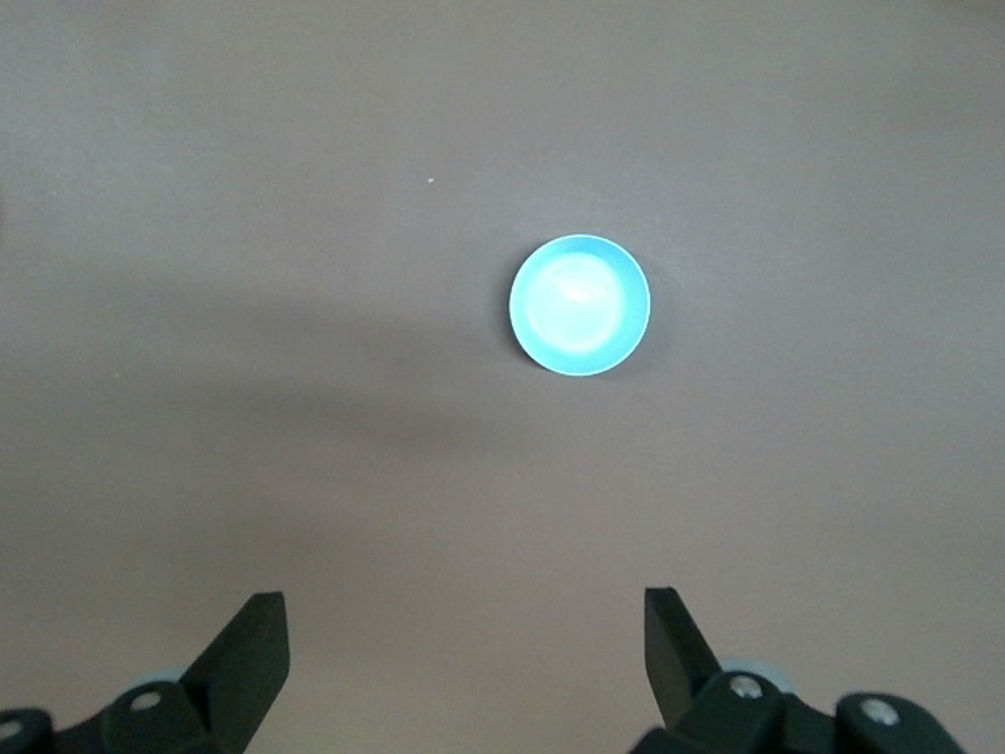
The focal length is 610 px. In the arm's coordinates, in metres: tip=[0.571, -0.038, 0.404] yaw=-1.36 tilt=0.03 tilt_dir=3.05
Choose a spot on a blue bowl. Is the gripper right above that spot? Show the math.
Blue bowl: pixel (580, 303)
Where the gripper would land: (494, 379)
Gap right in the picture ≈ 0.079 m
Gap up in the picture ≈ 0.069 m
Picture right, in the arm's axes = (cos(yaw), sin(yaw)) = (cos(-1.36), sin(-1.36)) = (0.209, -0.978)
Picture up, in the arm's axes = (-sin(yaw), cos(yaw)) = (0.978, 0.209)
Move = gap right × picture right + gap up × picture up = 0.079 × (0.209, -0.978) + 0.069 × (0.978, 0.209) = (0.084, -0.063) m
Goal = tip + move = (0.571, -0.038) + (0.084, -0.063) = (0.655, -0.101) m
Distance to move = √(0.084² + (-0.063)²) = 0.105 m
Lined up (within 0.02 m)? 0.105 ≥ 0.02, so no
